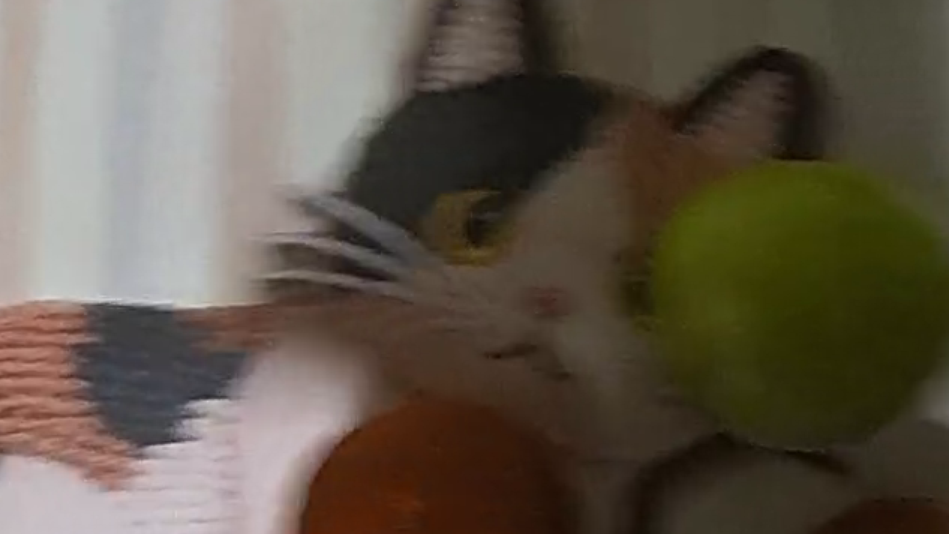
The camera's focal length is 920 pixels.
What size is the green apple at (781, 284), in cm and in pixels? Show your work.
Physical span ≈ 5.3 cm
Edges: (688, 200), (910, 399)
Span in pixels = √((910 - 688)² + (399 - 200)²) = 298 px
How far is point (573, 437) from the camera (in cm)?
19.5
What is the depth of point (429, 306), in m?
0.193
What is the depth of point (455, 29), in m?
0.191
